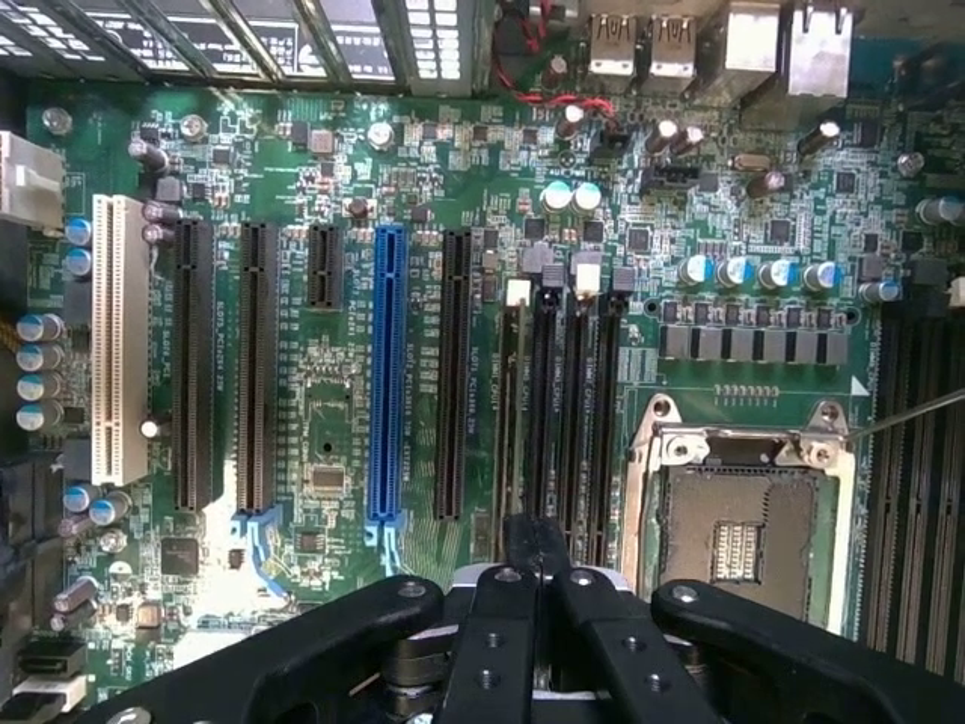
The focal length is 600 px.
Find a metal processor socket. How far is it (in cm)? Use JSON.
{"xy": [739, 521], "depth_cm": 19.3}
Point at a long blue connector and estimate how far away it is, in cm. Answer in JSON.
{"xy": [389, 377], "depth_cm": 18.2}
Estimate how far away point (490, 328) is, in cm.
18.9
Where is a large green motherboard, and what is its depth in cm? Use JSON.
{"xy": [349, 438], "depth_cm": 18.9}
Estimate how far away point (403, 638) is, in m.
0.098
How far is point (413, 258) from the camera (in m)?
0.187
